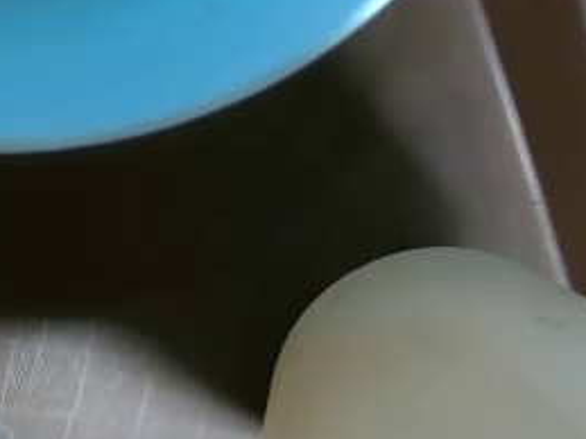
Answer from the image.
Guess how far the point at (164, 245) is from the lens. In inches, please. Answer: Approx. 5.0in.
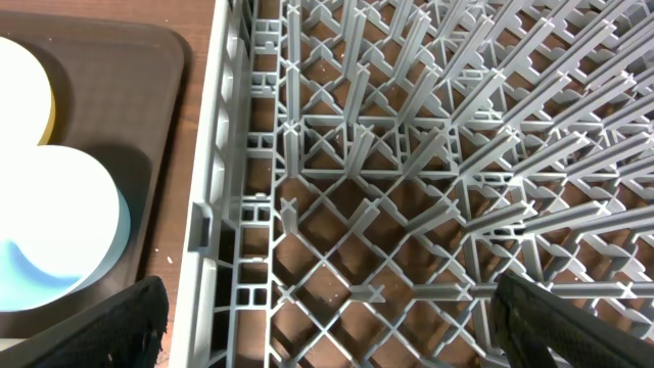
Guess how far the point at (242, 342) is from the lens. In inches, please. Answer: Approx. 10.3in.
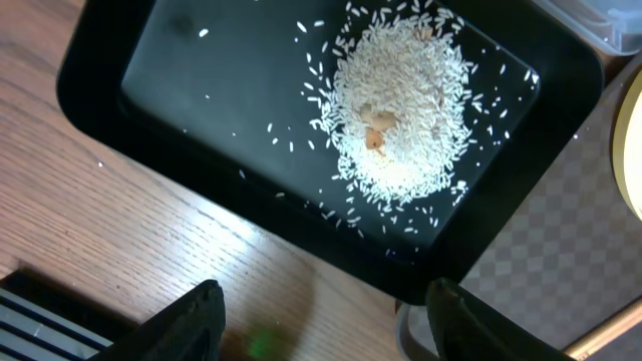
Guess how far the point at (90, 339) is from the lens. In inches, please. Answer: Approx. 9.7in.
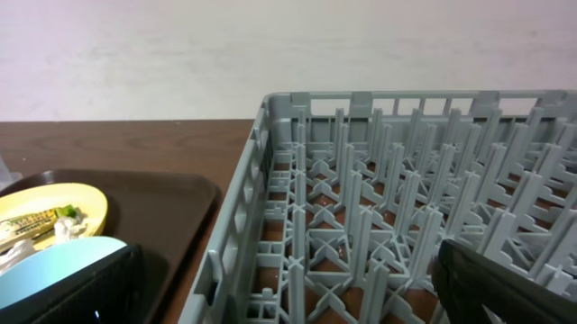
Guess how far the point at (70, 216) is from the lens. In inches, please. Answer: Approx. 13.4in.
